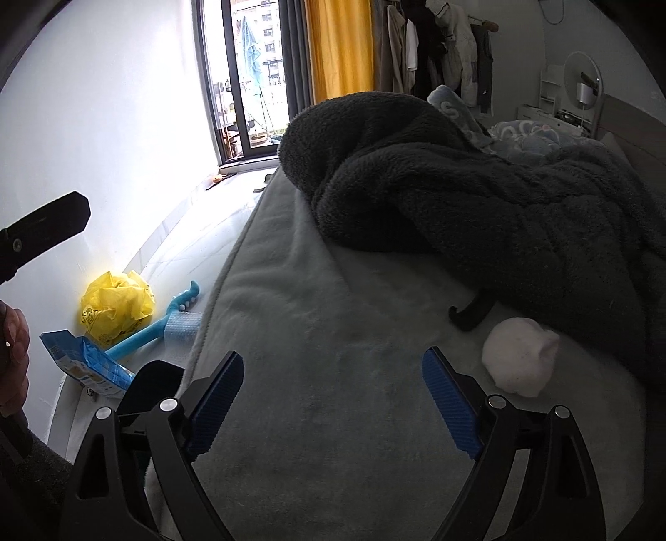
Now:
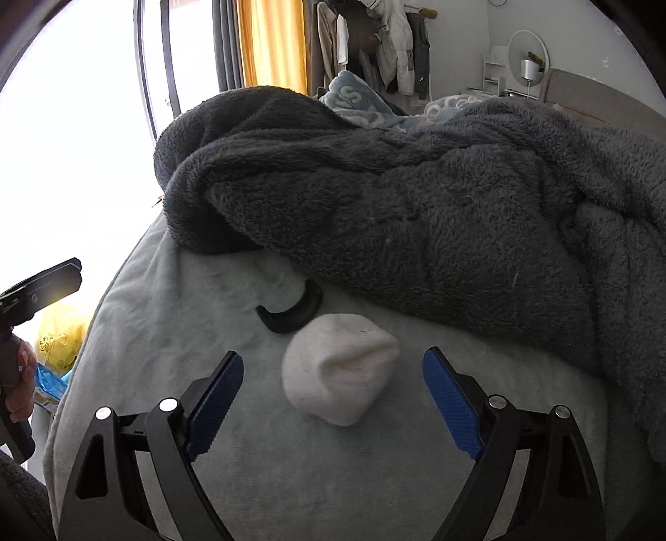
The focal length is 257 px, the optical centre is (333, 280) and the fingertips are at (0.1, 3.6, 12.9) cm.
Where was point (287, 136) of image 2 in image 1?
[449, 155]
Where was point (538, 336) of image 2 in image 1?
[617, 345]
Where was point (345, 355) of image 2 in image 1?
[547, 346]
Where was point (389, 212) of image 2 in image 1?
[543, 243]
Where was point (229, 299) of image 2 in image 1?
[405, 298]
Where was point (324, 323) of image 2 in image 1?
[524, 323]
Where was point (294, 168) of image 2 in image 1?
[477, 192]
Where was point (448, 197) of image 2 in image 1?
[573, 237]
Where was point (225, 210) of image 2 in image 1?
[423, 216]
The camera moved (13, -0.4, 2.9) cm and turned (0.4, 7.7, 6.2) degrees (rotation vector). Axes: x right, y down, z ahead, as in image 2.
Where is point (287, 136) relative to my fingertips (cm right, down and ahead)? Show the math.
Match in image 1: (449, 155)
Lens distortion: too large to triangulate
Estimated depth ≈ 23.2 cm
Right of the camera ≈ -4.7 cm
Down from the camera ≈ -14.9 cm
From the fingertips = (right, down, depth) - fingertips = (-4.7, -14.9, 23.2) - (0.1, 3.6, 12.9) = (-4.8, -18.5, 10.3) cm
Would closing now pinch that exact spot? no
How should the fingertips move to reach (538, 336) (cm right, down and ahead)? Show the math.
Match in image 1: (617, 345)
Lens distortion: too large to triangulate
Estimated depth ≈ 14.0 cm
Right of the camera ≈ 15.1 cm
Down from the camera ≈ 4.1 cm
From the fingertips = (right, down, depth) - fingertips = (15.1, 4.1, 14.0) - (0.1, 3.6, 12.9) = (15.0, 0.5, 1.1) cm
Would closing now pinch that exact spot? no
